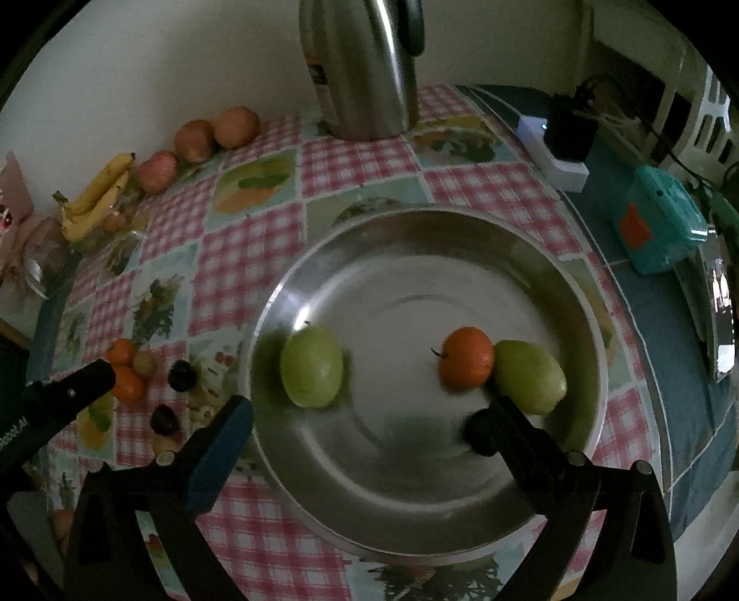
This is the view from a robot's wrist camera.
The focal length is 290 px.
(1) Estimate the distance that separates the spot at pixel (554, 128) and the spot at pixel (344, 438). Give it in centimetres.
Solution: 34.0
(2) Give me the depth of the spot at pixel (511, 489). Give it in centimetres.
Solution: 13.6
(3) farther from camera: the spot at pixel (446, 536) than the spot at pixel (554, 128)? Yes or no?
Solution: No.
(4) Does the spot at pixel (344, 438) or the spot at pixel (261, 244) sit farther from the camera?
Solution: spot at pixel (261, 244)
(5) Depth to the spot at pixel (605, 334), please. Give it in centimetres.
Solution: 16.7
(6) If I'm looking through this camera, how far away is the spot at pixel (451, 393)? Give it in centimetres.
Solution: 17.4
